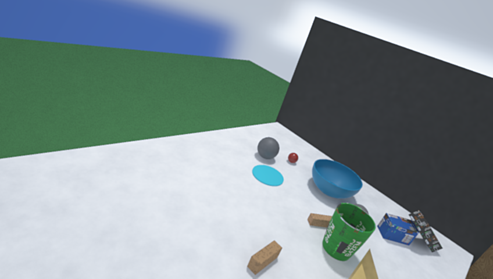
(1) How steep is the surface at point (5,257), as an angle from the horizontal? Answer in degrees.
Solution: 0
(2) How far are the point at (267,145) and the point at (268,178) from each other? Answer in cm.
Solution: 11.1
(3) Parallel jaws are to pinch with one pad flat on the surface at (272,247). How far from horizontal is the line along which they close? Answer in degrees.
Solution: 90
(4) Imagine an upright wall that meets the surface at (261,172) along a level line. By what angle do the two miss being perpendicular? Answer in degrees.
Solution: 0
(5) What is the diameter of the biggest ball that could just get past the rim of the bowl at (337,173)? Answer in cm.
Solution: 14.5
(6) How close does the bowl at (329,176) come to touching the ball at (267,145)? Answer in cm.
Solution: 11.4
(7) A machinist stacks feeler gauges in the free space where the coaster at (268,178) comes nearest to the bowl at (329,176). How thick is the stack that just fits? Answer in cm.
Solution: 8.5
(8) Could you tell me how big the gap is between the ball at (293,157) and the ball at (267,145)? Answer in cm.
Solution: 4.3
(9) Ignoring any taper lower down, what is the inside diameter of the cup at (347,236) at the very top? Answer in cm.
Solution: 8.2
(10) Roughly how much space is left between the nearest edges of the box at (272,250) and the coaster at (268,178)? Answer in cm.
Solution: 22.7
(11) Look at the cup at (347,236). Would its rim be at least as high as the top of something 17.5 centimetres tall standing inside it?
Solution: no
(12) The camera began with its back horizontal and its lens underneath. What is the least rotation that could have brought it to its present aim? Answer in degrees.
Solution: 63
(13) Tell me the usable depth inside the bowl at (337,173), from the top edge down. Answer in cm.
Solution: 5.7
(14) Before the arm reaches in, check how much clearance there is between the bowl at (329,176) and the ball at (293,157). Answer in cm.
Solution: 6.7
